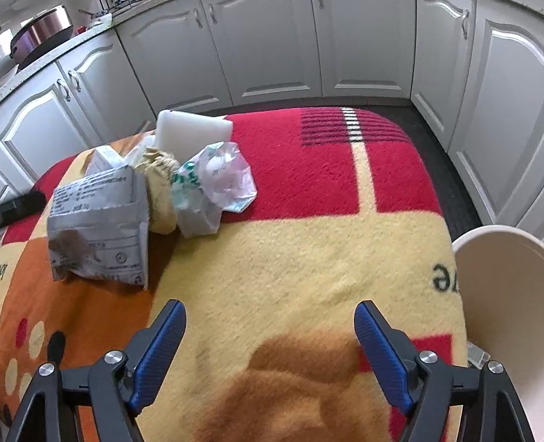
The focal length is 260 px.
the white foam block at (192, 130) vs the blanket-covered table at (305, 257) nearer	blanket-covered table
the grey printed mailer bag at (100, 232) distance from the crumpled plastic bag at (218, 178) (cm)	8.4
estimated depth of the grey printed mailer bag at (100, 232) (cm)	13.5
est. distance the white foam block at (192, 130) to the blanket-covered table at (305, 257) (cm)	11.9
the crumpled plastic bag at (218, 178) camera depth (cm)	16.3
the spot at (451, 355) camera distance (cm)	9.7
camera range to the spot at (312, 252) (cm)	14.8
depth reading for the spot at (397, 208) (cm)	15.6
